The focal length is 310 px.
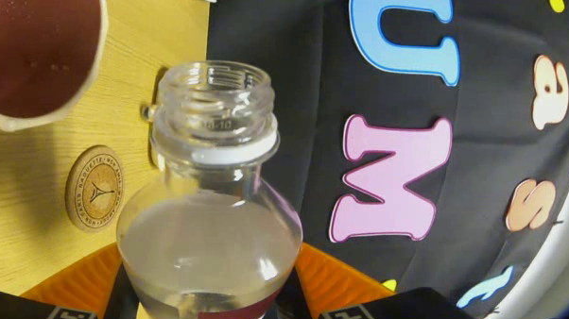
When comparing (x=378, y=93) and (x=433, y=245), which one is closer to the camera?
(x=378, y=93)

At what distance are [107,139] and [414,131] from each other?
0.684 meters

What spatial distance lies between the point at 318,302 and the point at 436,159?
29.91 inches

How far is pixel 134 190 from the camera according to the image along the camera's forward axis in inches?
12.69

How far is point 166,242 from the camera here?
88 millimetres

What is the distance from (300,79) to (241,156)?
0.650 metres

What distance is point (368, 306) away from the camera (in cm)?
8.6

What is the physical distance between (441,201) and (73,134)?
0.850m

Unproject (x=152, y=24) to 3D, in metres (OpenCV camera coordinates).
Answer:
(-0.161, -0.195, 0.328)

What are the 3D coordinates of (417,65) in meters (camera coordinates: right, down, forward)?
(0.344, -0.245, 0.692)

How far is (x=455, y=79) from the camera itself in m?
0.703

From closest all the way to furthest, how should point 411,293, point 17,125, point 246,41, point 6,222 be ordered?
point 17,125, point 411,293, point 6,222, point 246,41

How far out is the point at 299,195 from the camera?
2.483 feet

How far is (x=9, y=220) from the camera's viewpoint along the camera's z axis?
144mm

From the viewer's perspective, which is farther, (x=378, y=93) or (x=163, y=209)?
(x=378, y=93)

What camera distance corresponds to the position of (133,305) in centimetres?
9.7

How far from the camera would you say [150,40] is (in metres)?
0.329

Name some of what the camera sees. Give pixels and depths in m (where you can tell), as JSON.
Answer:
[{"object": "round cork coaster", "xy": [94, 188], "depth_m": 0.238}, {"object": "clear bottle", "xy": [210, 229]}, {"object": "cream faceted cup", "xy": [16, 18]}]
